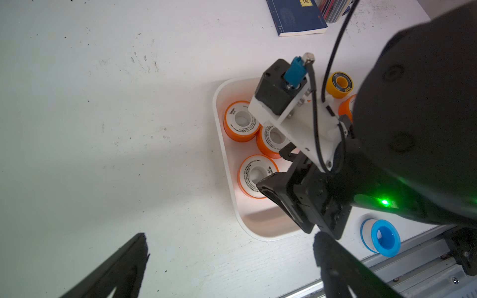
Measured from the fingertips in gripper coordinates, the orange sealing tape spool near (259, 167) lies 4 cm right, 7 cm down and 18 cm forward.
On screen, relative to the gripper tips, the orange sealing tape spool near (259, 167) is higher.
